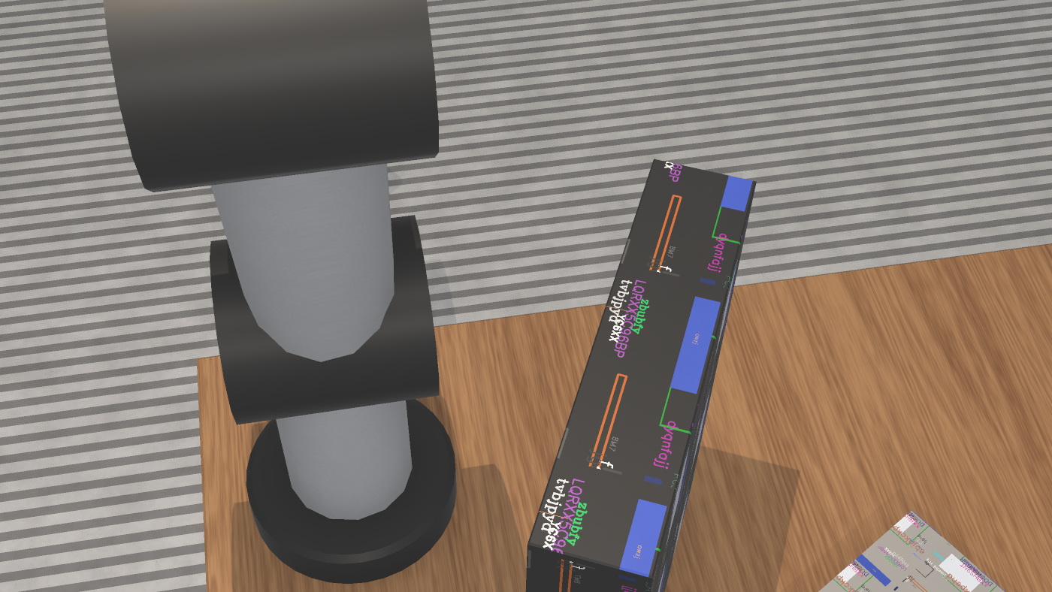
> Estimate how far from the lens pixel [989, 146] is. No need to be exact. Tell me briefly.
It's roughly 2.13 m from the lens.
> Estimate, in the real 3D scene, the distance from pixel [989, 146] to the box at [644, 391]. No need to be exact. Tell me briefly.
That's roughly 1.68 m.
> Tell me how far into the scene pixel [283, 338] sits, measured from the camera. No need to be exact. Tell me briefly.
Depth: 0.69 m.
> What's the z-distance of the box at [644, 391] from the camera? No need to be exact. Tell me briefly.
Depth: 0.61 m.
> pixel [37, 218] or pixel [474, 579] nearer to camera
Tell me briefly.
Pixel [474, 579] is closer to the camera.
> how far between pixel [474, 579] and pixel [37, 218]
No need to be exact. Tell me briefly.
I'd say 1.35 m.
